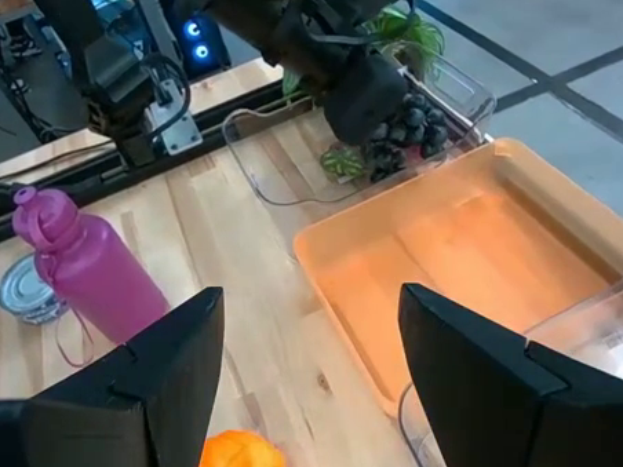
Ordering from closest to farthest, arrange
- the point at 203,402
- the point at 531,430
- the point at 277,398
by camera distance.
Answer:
the point at 531,430 < the point at 203,402 < the point at 277,398

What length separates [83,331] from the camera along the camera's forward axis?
47.1 cm

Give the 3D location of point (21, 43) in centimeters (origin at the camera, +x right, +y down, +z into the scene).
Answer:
(-156.6, -102.7, 228.4)

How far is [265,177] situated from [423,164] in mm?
201

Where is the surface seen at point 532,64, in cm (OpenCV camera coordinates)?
(93.8, -72.3, 197.4)

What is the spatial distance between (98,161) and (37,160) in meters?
0.133

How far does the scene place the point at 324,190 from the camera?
549 millimetres

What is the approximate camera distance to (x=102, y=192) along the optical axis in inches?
23.42

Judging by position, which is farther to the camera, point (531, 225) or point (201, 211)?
point (201, 211)

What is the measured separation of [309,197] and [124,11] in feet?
6.129

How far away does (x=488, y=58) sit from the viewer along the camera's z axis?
204.2cm

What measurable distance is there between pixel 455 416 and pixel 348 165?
1.518 feet

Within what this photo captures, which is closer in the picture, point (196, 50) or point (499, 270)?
point (499, 270)

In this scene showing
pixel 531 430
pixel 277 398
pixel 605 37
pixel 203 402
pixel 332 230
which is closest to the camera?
pixel 531 430

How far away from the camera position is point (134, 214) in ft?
1.875

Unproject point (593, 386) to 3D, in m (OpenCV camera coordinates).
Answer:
(0.038, 0.021, 0.064)

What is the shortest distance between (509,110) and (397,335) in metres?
1.658

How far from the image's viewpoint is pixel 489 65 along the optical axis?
2005 mm

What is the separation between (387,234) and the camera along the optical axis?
0.487 metres

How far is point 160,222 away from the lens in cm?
55.6

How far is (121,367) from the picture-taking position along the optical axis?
0.064 meters

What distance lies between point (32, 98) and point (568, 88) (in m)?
2.573

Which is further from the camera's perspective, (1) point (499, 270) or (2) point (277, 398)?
(1) point (499, 270)
